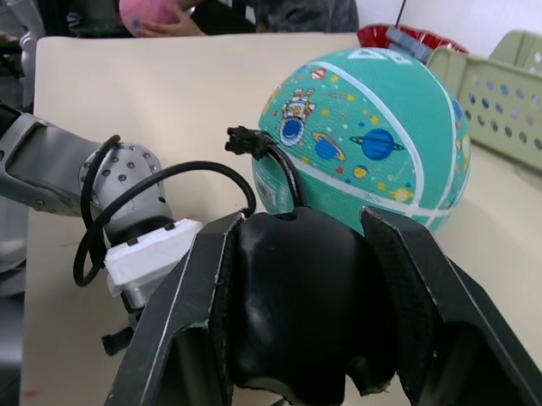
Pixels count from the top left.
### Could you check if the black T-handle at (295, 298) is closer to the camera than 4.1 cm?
No.

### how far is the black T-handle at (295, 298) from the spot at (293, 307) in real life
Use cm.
0.2

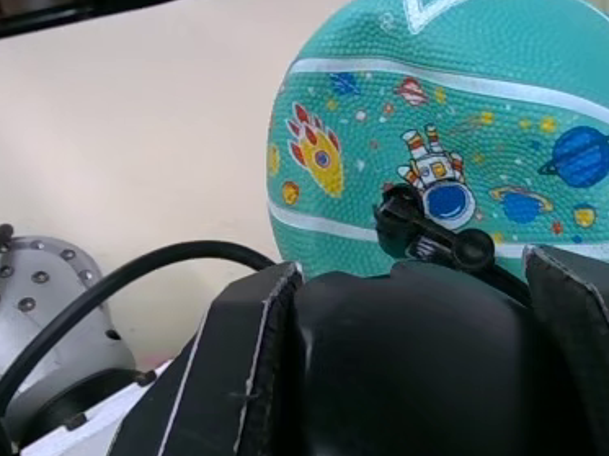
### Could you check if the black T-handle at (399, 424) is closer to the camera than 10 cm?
Yes.

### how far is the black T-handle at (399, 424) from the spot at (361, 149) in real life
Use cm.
17.7

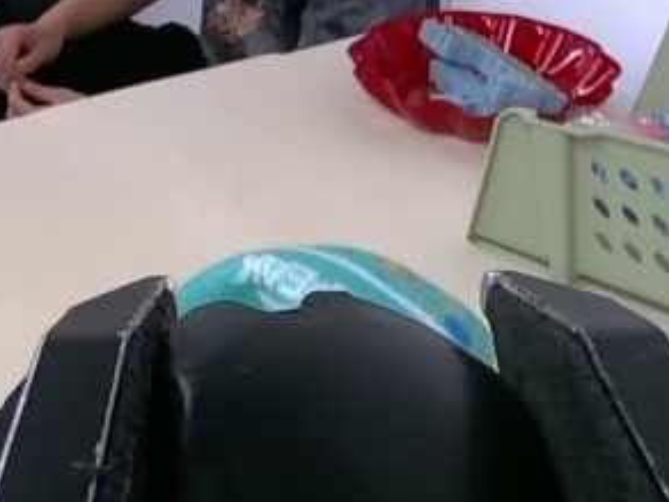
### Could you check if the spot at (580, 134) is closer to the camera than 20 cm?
No.

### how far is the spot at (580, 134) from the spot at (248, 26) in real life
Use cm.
85.0

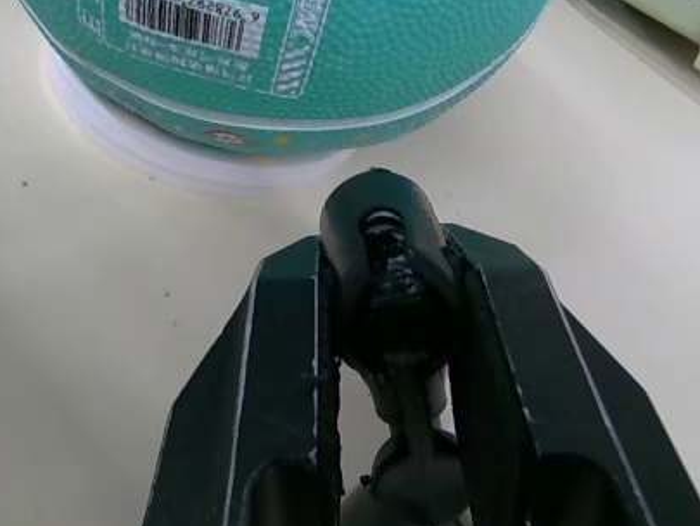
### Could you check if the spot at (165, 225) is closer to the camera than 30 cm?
Yes.

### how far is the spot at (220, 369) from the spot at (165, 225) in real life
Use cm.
13.7

